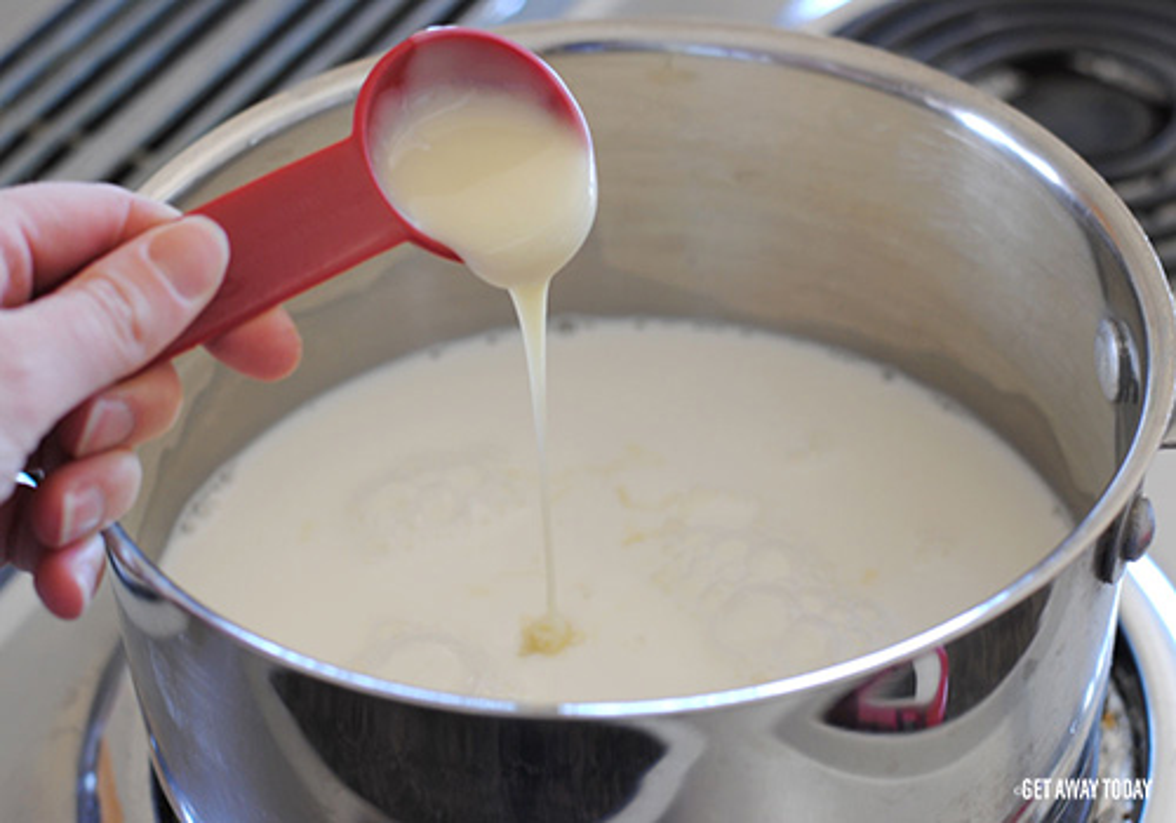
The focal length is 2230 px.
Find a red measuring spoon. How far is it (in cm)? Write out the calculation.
Position in the image: (344, 182)
Edges: (161, 356), (518, 45)
Apparent span = √((518 - 161)² + (356 - 45)²) = 473 px
Physical span ≈ 7.8 cm
Depth = focal length · physical span / apparent span = 2230 · 7.8 / 473 = 36.8 cm
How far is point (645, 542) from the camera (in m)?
0.444
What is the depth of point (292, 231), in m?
0.365
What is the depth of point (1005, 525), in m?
0.450
